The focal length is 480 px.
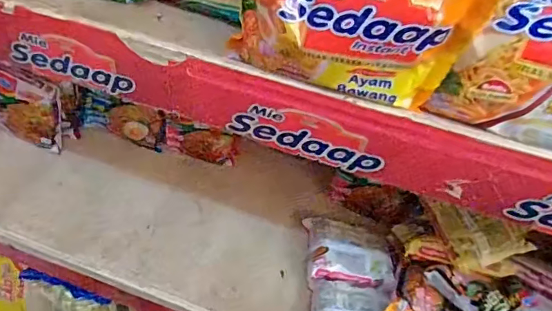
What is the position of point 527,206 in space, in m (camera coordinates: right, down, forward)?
(0.178, 0.037, 0.361)

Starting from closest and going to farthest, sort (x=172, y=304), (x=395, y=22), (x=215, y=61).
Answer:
(x=395, y=22), (x=215, y=61), (x=172, y=304)

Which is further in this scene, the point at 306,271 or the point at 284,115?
the point at 306,271

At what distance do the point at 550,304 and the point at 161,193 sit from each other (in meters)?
0.59

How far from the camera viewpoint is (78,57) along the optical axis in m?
0.39

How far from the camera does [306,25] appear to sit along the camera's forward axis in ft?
1.00

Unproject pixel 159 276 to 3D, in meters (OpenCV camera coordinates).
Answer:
(-0.167, 0.173, 0.668)

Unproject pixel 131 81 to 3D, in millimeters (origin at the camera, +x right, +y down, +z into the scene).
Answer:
(-121, -62, 388)

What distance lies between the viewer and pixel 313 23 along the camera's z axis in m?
0.30

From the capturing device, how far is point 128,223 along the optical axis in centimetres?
72.2

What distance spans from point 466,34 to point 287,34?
0.351ft

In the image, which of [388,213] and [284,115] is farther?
[388,213]

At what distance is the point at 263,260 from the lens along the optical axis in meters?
0.71

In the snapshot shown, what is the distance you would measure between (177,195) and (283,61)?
19.85 inches

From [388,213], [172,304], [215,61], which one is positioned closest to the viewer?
[215,61]

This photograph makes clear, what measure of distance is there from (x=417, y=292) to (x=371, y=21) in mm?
463

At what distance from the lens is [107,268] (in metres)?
0.66

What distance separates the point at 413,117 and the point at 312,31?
0.316ft

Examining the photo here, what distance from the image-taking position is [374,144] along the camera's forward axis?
0.36 m

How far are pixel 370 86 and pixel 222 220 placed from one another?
48.1cm

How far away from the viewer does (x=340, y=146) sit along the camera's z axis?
37.2 centimetres

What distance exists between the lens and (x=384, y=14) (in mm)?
288

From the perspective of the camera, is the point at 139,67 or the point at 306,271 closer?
the point at 139,67
